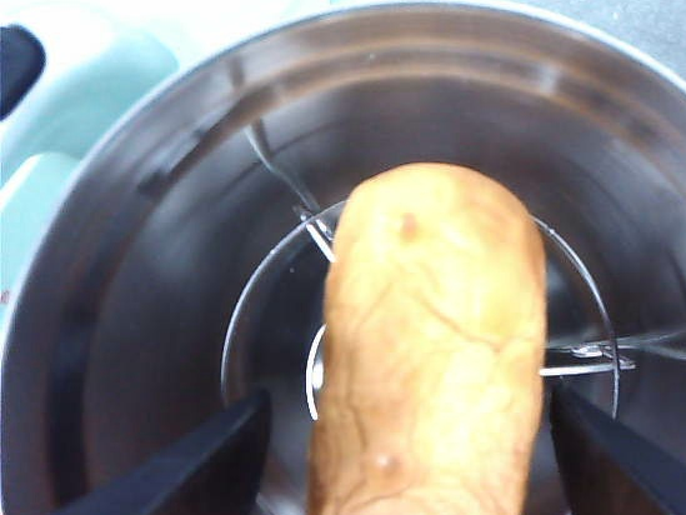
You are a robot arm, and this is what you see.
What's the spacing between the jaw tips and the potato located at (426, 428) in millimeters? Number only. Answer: 19
